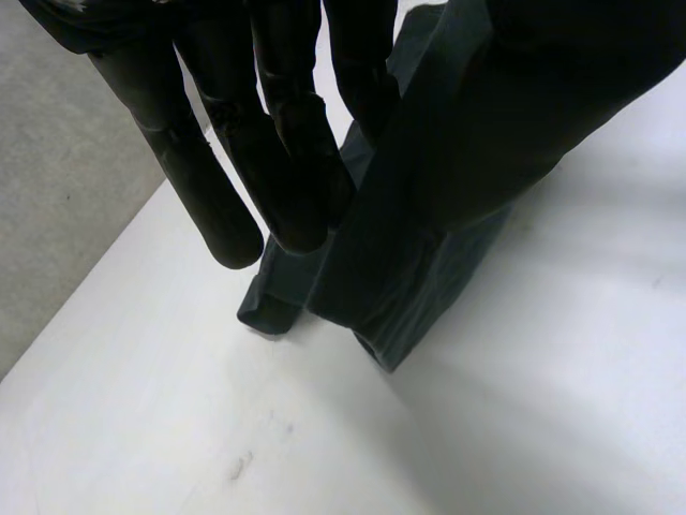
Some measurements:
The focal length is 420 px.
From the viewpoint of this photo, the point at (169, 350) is 457 millimetres away.
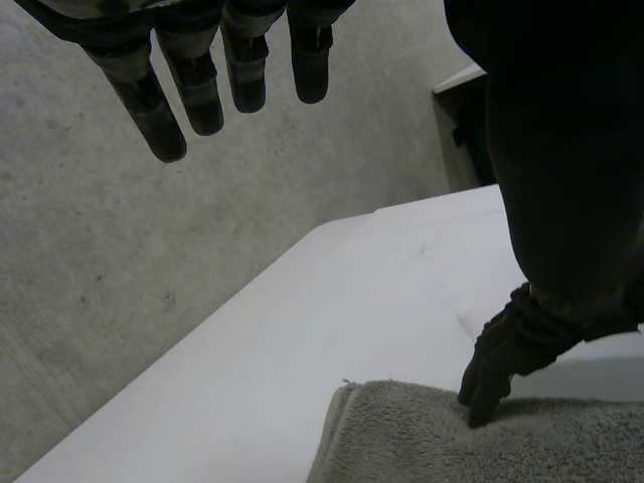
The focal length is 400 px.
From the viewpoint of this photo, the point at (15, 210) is 547 millimetres away.
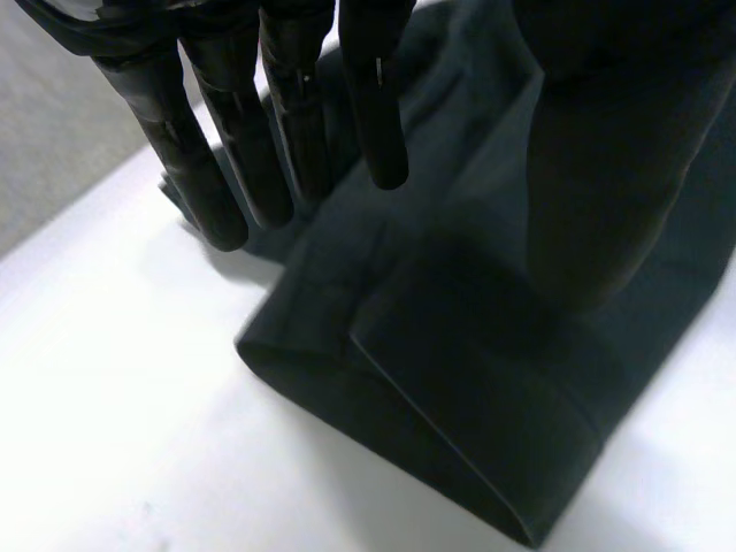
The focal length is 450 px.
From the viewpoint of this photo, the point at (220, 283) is 307 millimetres away.
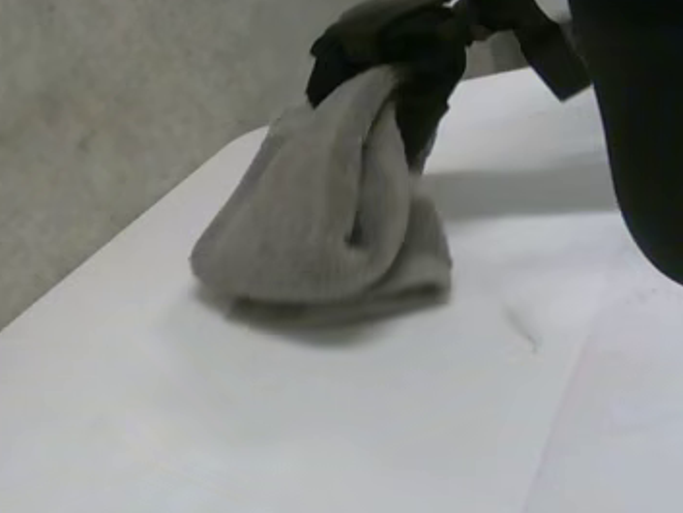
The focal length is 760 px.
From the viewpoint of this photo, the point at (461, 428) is 369 millimetres away.
